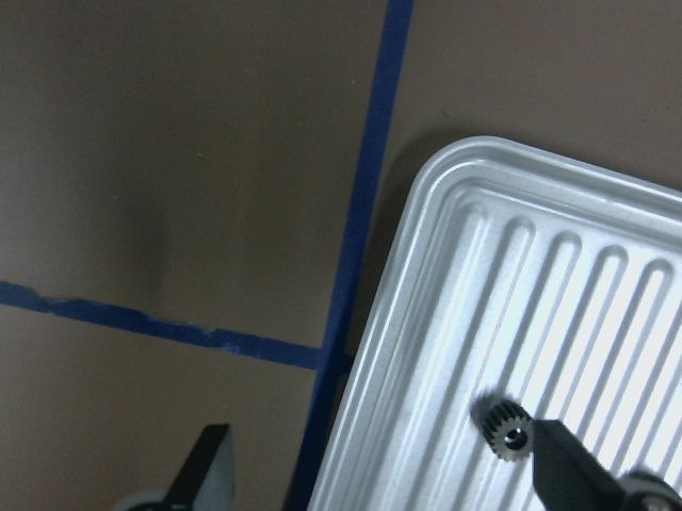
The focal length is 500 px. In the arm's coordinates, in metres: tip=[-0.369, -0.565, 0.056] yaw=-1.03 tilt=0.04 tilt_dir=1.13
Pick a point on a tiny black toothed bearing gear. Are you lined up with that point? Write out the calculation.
Tiny black toothed bearing gear: at (507, 423)
Where the gripper would land: (373, 378)
Gap right in the picture: about 0.055 m
Gap up in the picture: about -0.017 m
Picture right, in the arm's axes = (cos(yaw), sin(yaw)) = (cos(-1.03), sin(-1.03)) = (0.515, -0.857)
Picture up, in the arm's axes = (-sin(yaw), cos(yaw)) = (0.857, 0.515)
Move = gap right * picture right + gap up * picture up = 0.055 * (0.515, -0.857) + (-0.017) * (0.857, 0.515) = (0.014, -0.056) m
Goal = tip + move = (-0.369, -0.565) + (0.014, -0.056) = (-0.355, -0.621) m
Length of the move = sqrt(0.014^2 + (-0.056)^2) = 0.058 m
Lined up (within 0.02 m)? 0.058 >= 0.02, so no
